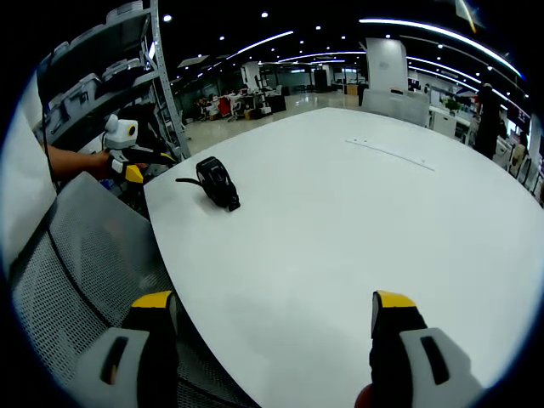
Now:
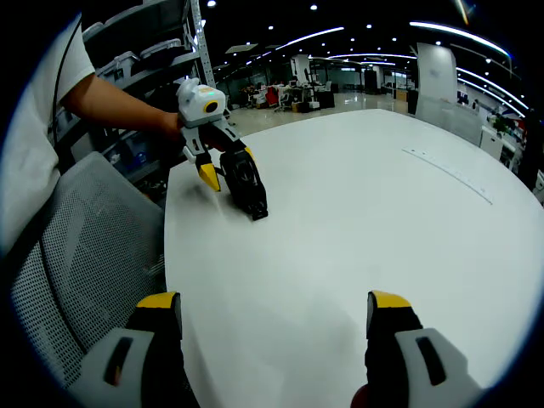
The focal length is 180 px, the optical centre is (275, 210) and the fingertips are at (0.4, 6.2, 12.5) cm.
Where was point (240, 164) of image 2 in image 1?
[214, 169]
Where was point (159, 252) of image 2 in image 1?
[153, 255]
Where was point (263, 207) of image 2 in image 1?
[236, 200]
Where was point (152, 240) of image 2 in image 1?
[145, 246]
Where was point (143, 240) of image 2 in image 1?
[137, 246]
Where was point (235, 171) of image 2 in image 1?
[211, 174]
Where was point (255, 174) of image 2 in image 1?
[226, 176]
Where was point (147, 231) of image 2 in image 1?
[139, 239]
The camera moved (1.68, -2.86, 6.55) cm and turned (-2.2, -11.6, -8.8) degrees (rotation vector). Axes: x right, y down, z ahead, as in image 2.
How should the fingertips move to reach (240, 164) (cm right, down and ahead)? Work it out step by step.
In image 1: (214, 169)
Lens distortion: too large to triangulate
Estimated depth ≈ 24.6 cm
Right of the camera ≈ -4.9 cm
Down from the camera ≈ -6.4 cm
Offset = (right, down, depth) − fingertips = (-4.9, -6.4, 24.6) − (0.4, 6.2, 12.5) = (-5.3, -12.6, 12.1) cm
Would closing now pinch that exact spot? no
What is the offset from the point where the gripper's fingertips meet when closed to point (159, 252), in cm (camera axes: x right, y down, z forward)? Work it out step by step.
In image 1: (153, 255)
Lens distortion: too large to triangulate
Estimated depth ≈ 26.1 cm
Right of the camera ≈ -20.2 cm
Down from the camera ≈ 7.3 cm
Offset = (right, down, depth) − fingertips = (-20.2, 7.3, 26.1) − (0.4, 6.2, 12.5) = (-20.6, 1.1, 13.6) cm
Would closing now pinch that exact spot? no
